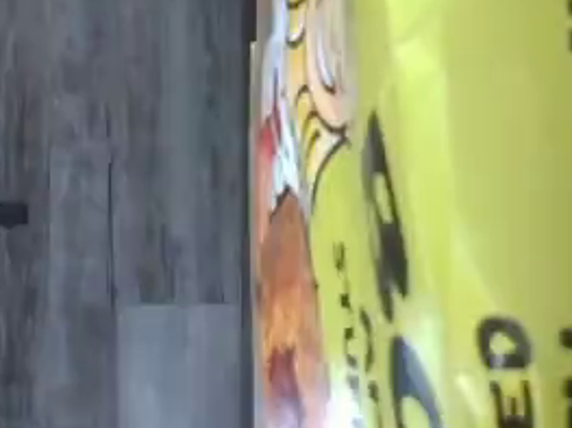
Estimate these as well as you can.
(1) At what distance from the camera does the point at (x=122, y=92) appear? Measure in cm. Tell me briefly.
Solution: 103.2 cm or so.
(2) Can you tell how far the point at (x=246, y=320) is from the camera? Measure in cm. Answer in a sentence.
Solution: It's about 101.9 cm away.
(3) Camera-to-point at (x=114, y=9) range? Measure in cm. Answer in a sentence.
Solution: That's 104.1 cm.
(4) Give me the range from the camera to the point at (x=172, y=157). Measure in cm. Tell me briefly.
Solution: 103.0 cm or so.
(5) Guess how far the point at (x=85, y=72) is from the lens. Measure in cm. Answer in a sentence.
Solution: The camera is 103.0 cm from the point at (x=85, y=72).
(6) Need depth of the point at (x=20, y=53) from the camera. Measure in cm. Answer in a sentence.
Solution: The point at (x=20, y=53) sits about 102.5 cm away.
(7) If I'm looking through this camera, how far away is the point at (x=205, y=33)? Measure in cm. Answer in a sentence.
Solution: It's 104.8 cm away.
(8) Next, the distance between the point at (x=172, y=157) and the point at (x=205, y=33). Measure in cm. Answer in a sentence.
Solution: I get 10.5 cm.
